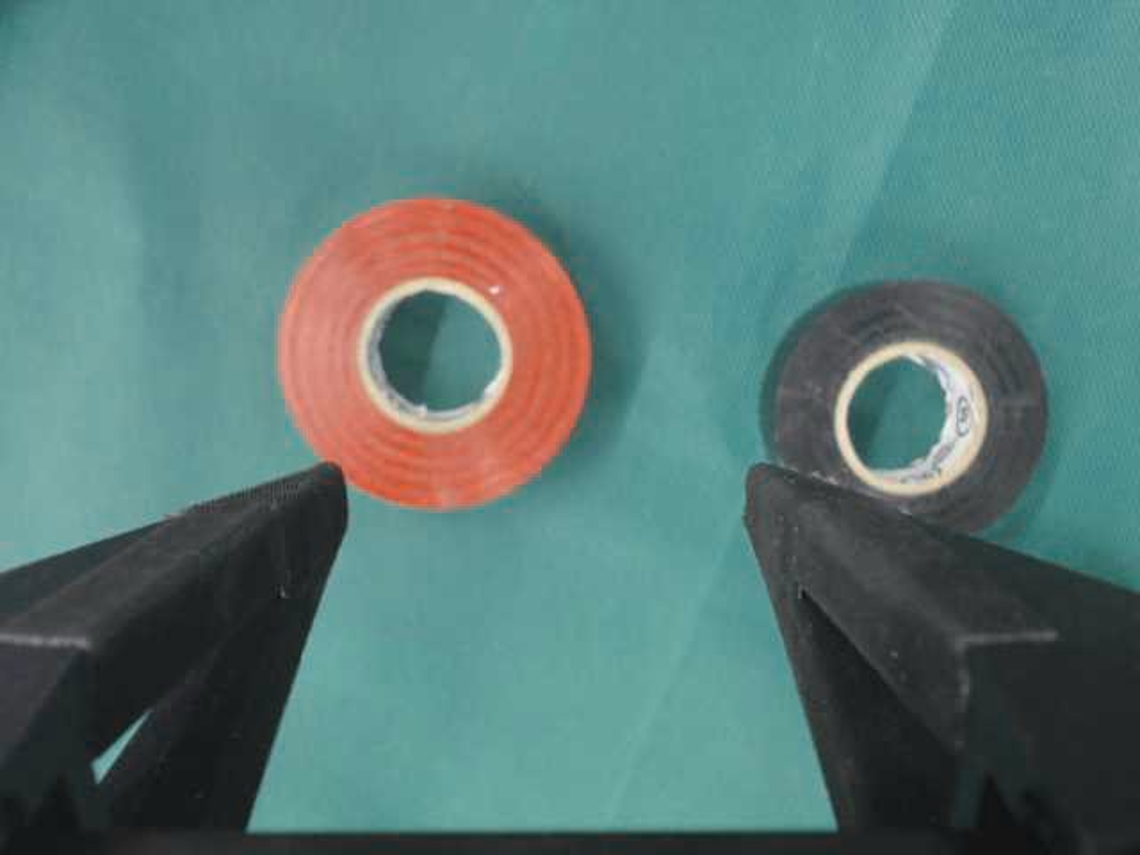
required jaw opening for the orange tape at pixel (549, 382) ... 7.2 centimeters
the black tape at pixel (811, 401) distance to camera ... 27.2 centimeters
